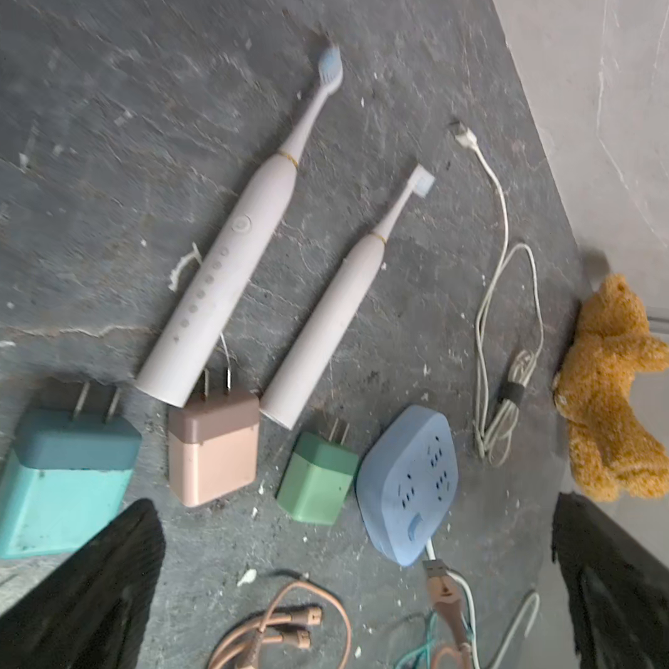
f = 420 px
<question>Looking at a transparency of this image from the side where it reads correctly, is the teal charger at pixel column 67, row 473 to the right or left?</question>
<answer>left</answer>
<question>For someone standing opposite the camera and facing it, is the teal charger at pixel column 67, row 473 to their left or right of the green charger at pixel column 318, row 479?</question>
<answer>right</answer>
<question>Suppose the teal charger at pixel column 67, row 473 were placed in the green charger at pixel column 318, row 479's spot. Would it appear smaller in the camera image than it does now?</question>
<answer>yes</answer>
